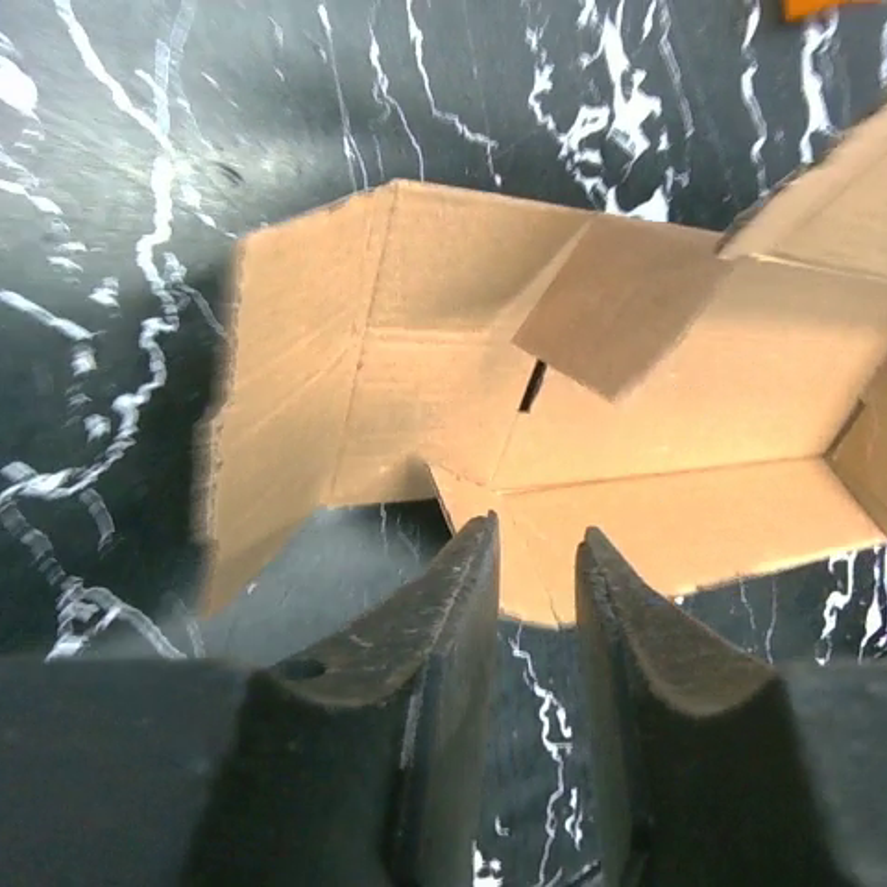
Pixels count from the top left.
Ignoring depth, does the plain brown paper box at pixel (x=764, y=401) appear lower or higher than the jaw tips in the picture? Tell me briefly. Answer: The plain brown paper box at pixel (x=764, y=401) is higher in the picture.
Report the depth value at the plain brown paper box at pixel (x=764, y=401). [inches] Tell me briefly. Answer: 10.6 in from the camera.
